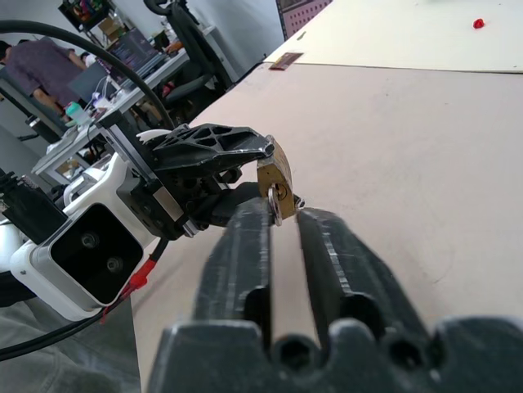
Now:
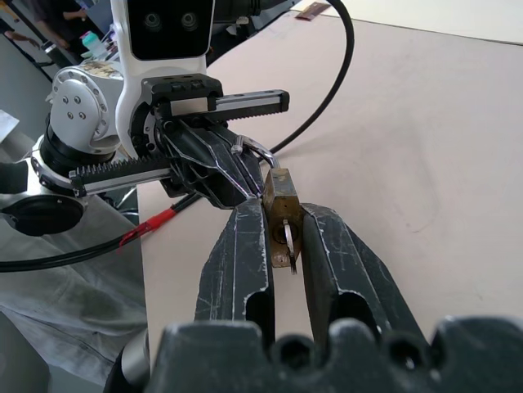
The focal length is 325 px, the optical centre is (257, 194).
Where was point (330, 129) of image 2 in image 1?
[321, 176]
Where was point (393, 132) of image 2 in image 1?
[388, 173]
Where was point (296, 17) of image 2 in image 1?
[269, 68]
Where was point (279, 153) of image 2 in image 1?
hidden
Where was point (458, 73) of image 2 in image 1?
[443, 106]
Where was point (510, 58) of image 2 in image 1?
[491, 87]
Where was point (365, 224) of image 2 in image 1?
hidden
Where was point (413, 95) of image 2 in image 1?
[401, 132]
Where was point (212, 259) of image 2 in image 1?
on the gripper
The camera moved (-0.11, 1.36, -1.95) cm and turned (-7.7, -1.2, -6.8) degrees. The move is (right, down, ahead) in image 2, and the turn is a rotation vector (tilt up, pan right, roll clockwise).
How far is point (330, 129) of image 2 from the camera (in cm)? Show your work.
Match in image 1: (321, 176)
Lens distortion: small
Without the rotation = (321, 176) rotated by (7.7, 1.2, 6.8) degrees = (333, 140)
Disparity in y = 140 − 129 = 11 px
Pixels from centre = 140 − 194 = -54 px
Depth = (focal length × move down − pixels from centre × move ahead) / disparity = (325 × 1.36 − (-54) × (-1.95)) / 11 = (442 − 105.3) / 11 = 336.7 / 11 = 30.6 cm
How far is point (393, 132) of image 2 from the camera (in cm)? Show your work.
Match in image 1: (388, 173)
Lens distortion: small
Without the rotation = (388, 173) rotated by (7.7, 1.2, 6.8) degrees = (402, 145)
Disparity in y = 145 − 132 = 13 px
Pixels from centre = 145 − 194 = -49 px
Depth = (focal length × move down − pixels from centre × move ahead) / disparity = (325 × 1.36 − (-49) × (-1.95)) / 13 = (442 − 95.55) / 13 = 346.45 / 13 = 26.6 cm
